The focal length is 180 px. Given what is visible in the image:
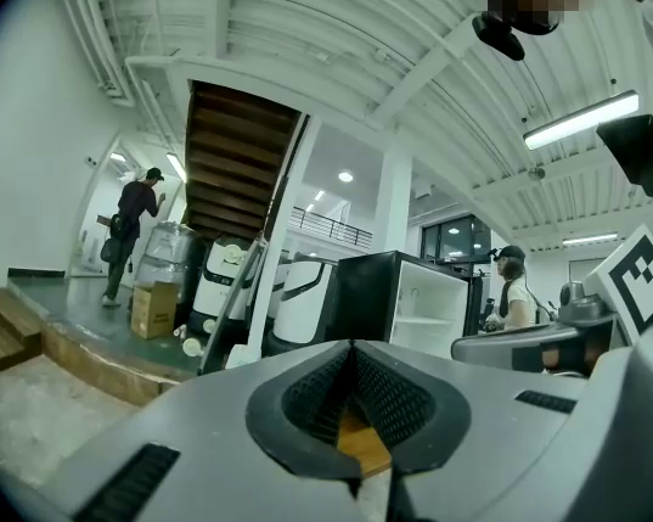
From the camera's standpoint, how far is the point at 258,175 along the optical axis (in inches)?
106.20

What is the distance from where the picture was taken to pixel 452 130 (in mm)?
1814

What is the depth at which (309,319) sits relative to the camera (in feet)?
6.468

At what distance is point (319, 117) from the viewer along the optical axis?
76.18 inches

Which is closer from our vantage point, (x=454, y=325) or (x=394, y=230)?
(x=454, y=325)

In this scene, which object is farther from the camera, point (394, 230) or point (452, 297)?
point (394, 230)

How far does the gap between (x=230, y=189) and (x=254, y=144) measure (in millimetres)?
833

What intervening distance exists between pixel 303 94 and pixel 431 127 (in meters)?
1.716

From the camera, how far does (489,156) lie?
1931 millimetres

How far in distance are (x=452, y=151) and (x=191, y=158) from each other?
4063mm

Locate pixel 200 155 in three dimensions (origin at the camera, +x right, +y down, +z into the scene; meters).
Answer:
(-2.022, -1.603, 2.392)

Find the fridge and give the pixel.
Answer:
[412, 303]

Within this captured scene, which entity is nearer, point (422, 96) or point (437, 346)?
point (437, 346)

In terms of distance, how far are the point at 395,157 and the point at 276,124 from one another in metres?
1.710

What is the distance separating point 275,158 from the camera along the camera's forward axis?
254.8 cm

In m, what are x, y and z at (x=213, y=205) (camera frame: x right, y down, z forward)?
(-2.089, -0.992, 3.090)

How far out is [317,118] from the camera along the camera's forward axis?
1965mm

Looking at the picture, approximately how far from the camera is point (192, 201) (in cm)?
296.9
